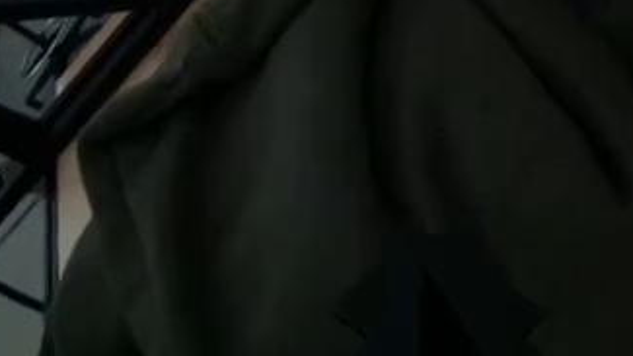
Which one's further back, the spot at pixel (156, 321) or the spot at pixel (289, 355)?
[a] the spot at pixel (156, 321)
[b] the spot at pixel (289, 355)
Answer: a
Give the depth of the spot at pixel (215, 337) relative to the camera.
[a] 38.8 centimetres
[b] 93.8 centimetres
[c] 24.9 centimetres
[d] 60.3 centimetres
Answer: c
Determine whether the spot at pixel (135, 96) is positioned farther from the camera than the spot at pixel (419, 216).
[a] No
[b] Yes
Answer: b
